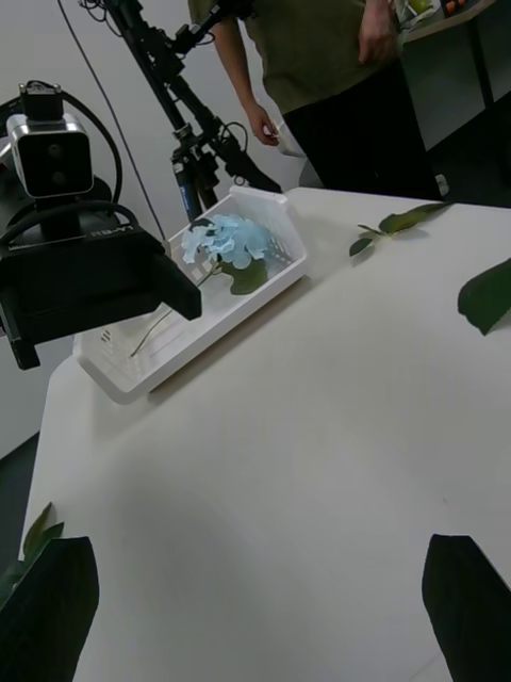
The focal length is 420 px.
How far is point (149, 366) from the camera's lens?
2.259ft

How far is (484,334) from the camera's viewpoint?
375mm

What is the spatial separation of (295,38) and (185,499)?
121.2cm

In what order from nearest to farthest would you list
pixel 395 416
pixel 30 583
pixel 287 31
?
1. pixel 30 583
2. pixel 395 416
3. pixel 287 31

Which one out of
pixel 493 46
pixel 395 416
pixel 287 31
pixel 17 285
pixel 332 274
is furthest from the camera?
pixel 493 46

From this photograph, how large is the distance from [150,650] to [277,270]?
531mm

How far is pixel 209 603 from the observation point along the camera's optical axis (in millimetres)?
328

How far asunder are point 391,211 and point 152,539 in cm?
56.4

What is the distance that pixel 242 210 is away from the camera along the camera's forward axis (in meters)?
0.783

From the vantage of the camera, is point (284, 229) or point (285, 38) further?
point (285, 38)

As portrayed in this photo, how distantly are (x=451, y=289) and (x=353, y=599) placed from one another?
0.319 m

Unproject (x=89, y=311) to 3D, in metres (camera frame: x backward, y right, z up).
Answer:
(-0.294, -0.113, 0.022)

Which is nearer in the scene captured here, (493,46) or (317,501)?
(317,501)

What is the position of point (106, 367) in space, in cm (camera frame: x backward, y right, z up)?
(-61.6, -21.1, -3.6)

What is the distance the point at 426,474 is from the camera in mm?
311

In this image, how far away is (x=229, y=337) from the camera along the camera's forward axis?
0.633m

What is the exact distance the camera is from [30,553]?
489mm

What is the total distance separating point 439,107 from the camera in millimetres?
2425

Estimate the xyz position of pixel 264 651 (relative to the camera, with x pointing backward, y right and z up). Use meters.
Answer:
(-0.280, 0.010, -0.209)

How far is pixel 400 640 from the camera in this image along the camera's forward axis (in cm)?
24.4

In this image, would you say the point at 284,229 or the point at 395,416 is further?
the point at 284,229

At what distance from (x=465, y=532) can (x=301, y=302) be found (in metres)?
0.379

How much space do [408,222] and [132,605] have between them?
0.552 m
